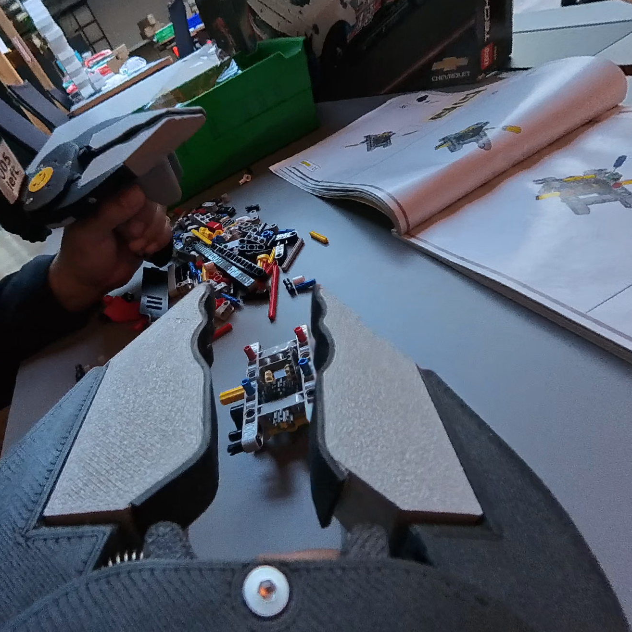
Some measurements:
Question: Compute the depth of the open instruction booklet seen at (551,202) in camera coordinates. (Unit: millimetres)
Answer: About 263mm

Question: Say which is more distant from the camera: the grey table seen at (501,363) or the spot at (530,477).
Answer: The grey table seen at (501,363)

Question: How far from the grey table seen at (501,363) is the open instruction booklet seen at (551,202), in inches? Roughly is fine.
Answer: About 5in

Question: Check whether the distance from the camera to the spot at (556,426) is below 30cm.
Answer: Yes

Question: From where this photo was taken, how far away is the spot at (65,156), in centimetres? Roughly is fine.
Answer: About 29cm

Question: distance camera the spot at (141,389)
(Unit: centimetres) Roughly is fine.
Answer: About 8cm

